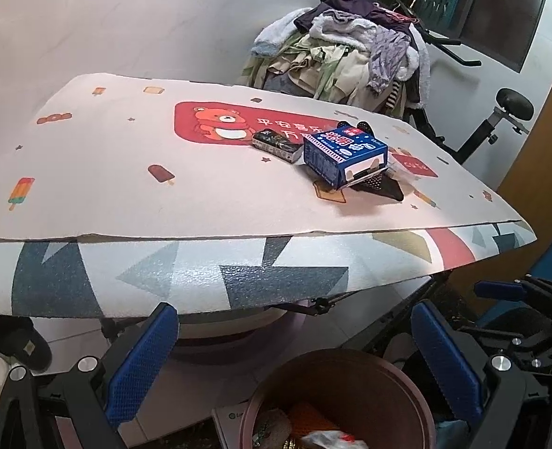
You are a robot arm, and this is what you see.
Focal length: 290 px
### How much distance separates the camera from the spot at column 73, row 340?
About 543 mm from the camera.

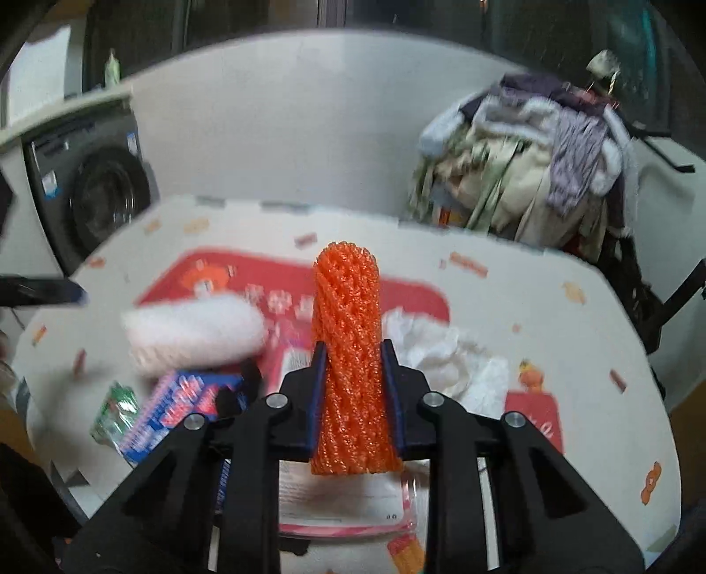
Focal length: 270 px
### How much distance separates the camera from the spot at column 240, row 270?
About 333 mm from the camera.

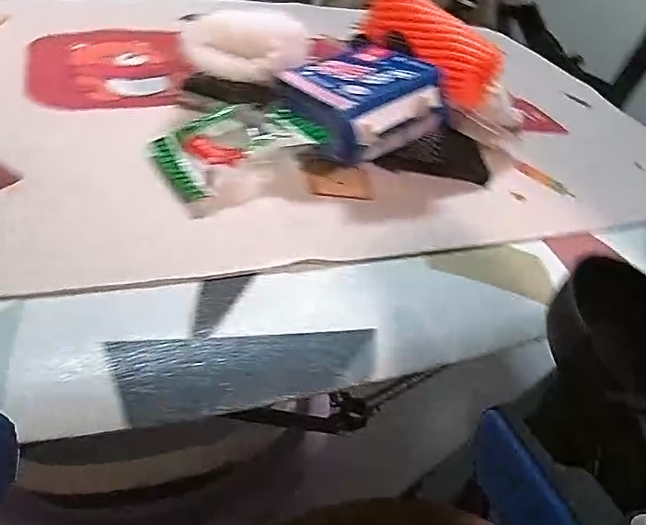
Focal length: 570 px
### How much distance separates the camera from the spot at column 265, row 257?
About 282 mm from the camera.

